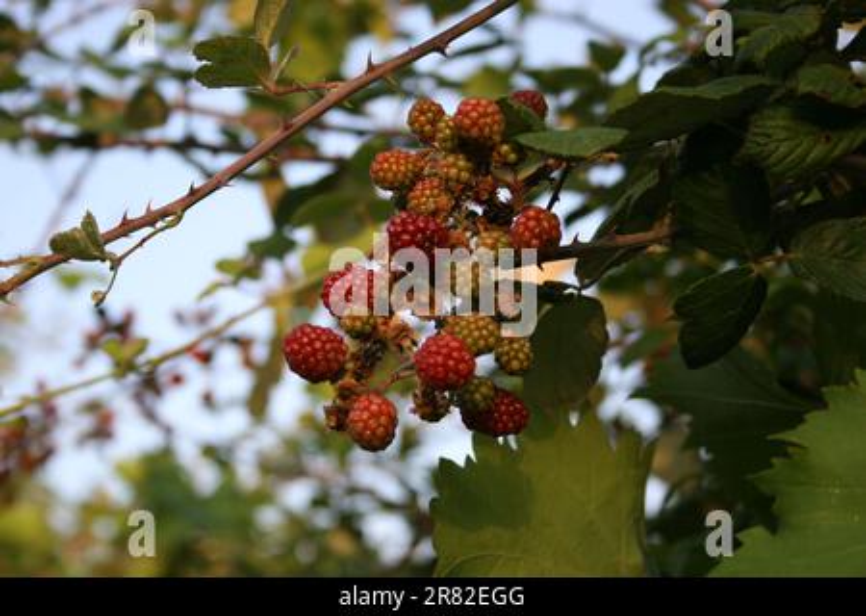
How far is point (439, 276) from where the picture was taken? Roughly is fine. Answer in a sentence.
It's 39 cm away.
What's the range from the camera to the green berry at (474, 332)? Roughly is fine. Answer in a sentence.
I'd estimate 38 cm.
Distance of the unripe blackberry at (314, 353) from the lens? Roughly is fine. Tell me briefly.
39 cm or so.
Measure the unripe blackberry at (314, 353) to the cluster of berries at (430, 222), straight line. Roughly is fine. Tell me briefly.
Straight line: 4 cm.
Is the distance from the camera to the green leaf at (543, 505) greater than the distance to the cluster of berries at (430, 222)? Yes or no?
yes
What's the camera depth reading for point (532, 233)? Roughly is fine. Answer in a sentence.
It's about 38 cm away.
